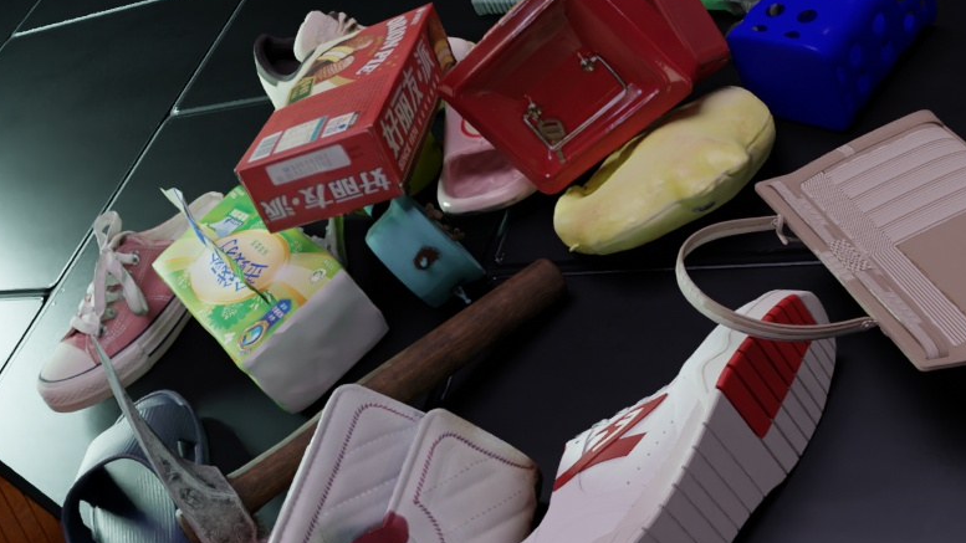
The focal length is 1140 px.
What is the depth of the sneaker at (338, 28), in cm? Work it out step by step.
Opposite edges: (268, 99), (474, 43)
Physical size across the line of sight ≈ 19.7 cm
Apparent size = sqrt((474 - 268)^2 + (99 - 43)^2) = 213 px
Depth = focal length * physical size / apparent size = 1140 * 19.7 / 213 = 105.4 cm
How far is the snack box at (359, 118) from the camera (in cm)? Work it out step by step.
Opposite edges: (236, 169), (441, 86)
Physical size across the line of sight ≈ 17.2 cm
Apparent size = sqrt((441 - 236)^2 + (169 - 86)^2) = 221 px
Depth = focal length * physical size / apparent size = 1140 * 17.2 / 221 = 88.7 cm
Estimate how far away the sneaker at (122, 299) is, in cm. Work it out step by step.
Opposite edges: (177, 210), (109, 398)
Physical size across the line of sight ≈ 17.3 cm
Apparent size = sqrt((177 - 109)^2 + (398 - 210)^2) = 200 px
Depth = focal length * physical size / apparent size = 1140 * 17.3 / 200 = 98.6 cm
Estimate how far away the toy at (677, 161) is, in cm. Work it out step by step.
Opposite edges: (568, 247), (768, 110)
Physical size across the line of sight ≈ 16.6 cm
Apparent size = sqrt((768 - 568)^2 + (247 - 110)^2) = 242 px
Depth = focal length * physical size / apparent size = 1140 * 16.6 / 242 = 78.2 cm
